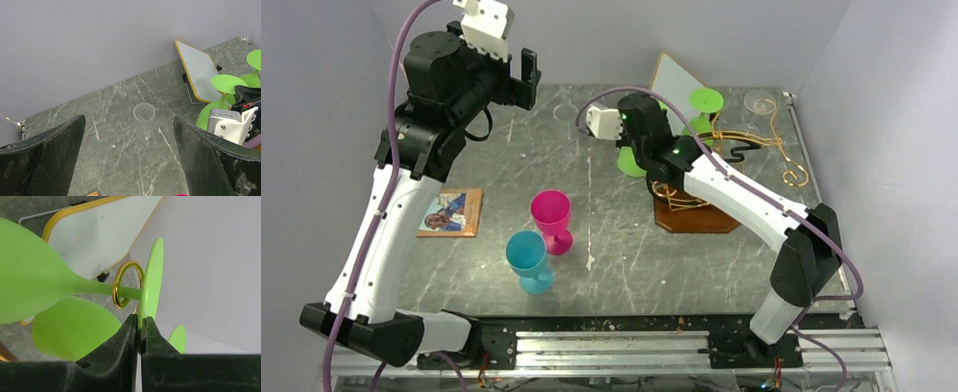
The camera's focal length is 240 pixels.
Could you check which is nearer to the camera, the surface at [257, 304] or the surface at [6, 202]?
Answer: the surface at [6, 202]
the surface at [19, 298] vs the surface at [236, 273], which is further away
Answer: the surface at [236, 273]
What's the z-distance of the surface at [121, 223] from the camera? [meters]
Answer: 0.382m
How far are the surface at [238, 215] and the surface at [193, 215] from each other? [meters]
Answer: 0.088m
Tell me how far into the scene the surface at [193, 215] sits, measured from the camera. [meters]
Answer: 0.469m
From this vantage point, how far off is the surface at [238, 215]? [meters]
Answer: 0.422m
